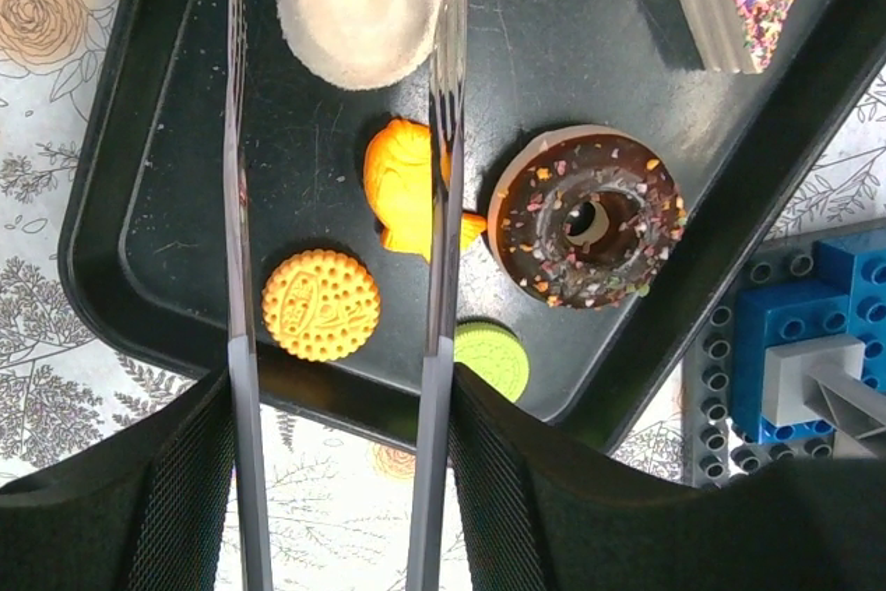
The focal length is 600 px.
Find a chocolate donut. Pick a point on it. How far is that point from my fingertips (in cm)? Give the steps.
Where the fingertips would meet: at (346, 369), depth ≈ 14.9 cm
Chocolate donut: at (587, 217), depth ≈ 22.7 cm
Ahead = object depth − fingertip depth = 22.7 − 14.9 = 7.8 cm
Right of the fingertips ≈ 9.0 cm
Down from the fingertips ≈ -4.7 cm
Straight-line distance = √(ahead² + right² + down²) = √(7.8² + 9.0² + (-4.7)²) = 12.8 cm
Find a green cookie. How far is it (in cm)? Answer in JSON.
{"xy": [492, 356], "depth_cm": 25.6}
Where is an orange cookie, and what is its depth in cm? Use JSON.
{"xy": [320, 302], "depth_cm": 24.1}
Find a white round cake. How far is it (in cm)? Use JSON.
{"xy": [358, 13], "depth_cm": 18.6}
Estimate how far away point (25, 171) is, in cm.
23.2
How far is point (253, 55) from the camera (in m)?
0.217
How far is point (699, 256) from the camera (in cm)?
23.5
